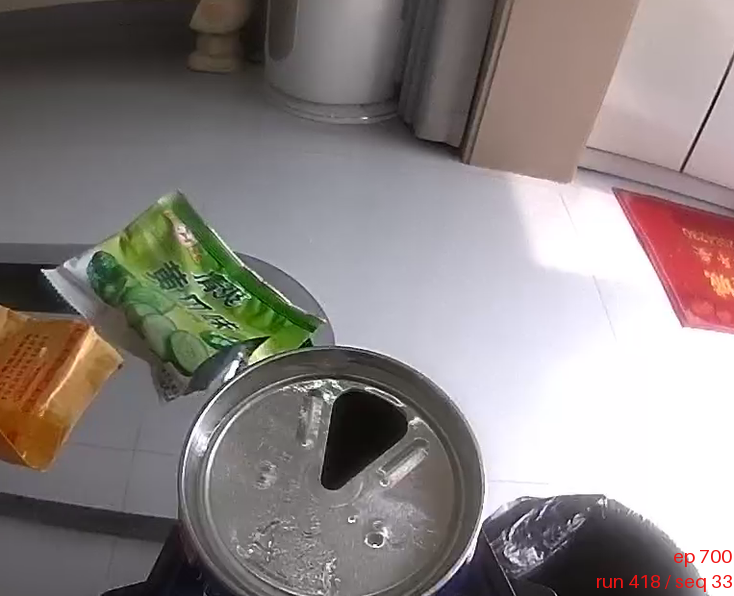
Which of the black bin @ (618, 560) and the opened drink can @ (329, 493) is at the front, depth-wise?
opened drink can
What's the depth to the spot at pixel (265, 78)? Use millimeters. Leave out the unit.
1528
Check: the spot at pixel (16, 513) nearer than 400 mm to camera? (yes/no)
no
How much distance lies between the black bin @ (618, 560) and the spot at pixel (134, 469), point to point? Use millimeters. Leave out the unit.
605
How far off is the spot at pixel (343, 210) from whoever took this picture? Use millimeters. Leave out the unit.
1197
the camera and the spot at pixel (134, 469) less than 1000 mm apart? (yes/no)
yes
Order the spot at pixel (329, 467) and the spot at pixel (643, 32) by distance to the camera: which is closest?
spot at pixel (329, 467)
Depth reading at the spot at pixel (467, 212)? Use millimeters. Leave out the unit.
1257
